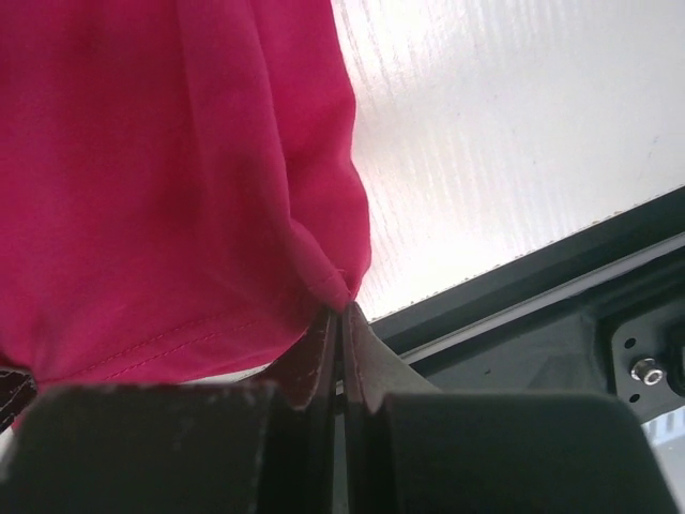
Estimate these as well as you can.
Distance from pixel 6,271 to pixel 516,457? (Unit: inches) 6.6 inches.
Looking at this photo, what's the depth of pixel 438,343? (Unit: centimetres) 19.5 centimetres.
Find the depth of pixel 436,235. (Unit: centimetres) 16.9 centimetres.
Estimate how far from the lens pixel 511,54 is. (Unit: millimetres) 144 millimetres.
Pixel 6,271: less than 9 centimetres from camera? Nope.
